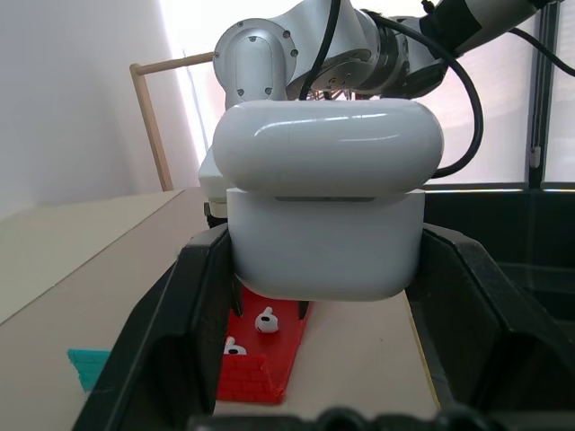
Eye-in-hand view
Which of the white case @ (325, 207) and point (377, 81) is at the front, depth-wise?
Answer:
The white case @ (325, 207).
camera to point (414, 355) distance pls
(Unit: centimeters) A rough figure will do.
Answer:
Approx. 22 centimeters.
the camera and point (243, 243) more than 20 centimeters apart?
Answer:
No.
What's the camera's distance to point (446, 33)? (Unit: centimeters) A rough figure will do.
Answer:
Approx. 29 centimeters.
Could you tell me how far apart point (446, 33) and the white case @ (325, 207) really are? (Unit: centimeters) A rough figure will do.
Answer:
Approx. 28 centimeters.
